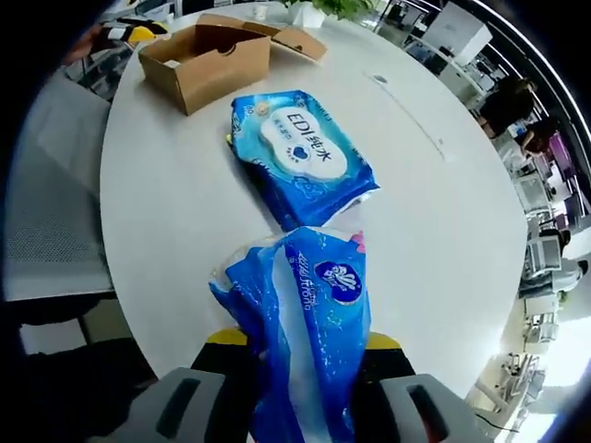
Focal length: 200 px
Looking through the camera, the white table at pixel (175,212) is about 17.5 cm away.
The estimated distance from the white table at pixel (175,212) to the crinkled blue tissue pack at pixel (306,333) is 18.7 cm.
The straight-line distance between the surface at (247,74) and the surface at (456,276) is 45.5 cm.
